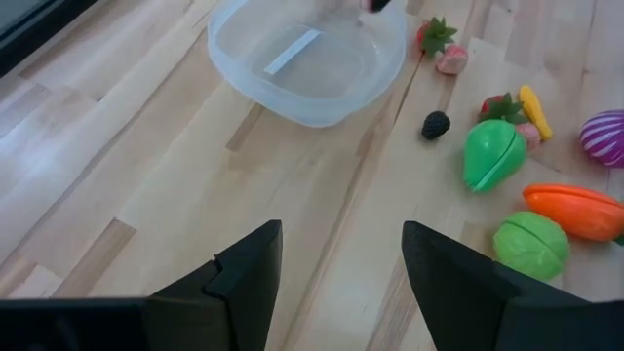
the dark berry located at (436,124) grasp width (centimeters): 2.8
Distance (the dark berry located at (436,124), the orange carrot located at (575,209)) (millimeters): 129
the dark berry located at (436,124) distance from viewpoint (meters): 0.290
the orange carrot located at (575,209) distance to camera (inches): 9.8
